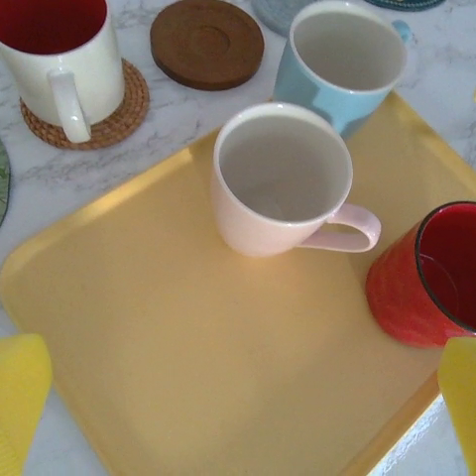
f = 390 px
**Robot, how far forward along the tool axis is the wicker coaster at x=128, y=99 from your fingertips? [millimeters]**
284 mm

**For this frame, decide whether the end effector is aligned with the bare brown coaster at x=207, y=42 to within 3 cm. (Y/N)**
N

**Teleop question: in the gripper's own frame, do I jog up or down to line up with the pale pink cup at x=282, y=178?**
down

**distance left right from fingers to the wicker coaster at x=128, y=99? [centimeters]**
left by 10.5 cm

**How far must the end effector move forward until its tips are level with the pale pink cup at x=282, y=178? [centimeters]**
20.8 cm

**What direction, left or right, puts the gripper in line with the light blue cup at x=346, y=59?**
right

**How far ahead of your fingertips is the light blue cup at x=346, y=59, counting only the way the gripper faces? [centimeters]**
27.1 cm

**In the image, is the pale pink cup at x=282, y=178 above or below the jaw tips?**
above

